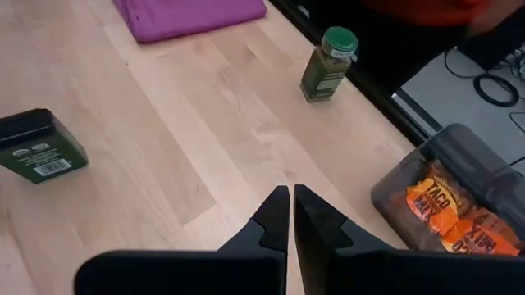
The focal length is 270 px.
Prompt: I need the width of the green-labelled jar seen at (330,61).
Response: 5.3 centimeters

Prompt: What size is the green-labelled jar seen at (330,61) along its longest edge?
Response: 11.2 centimeters

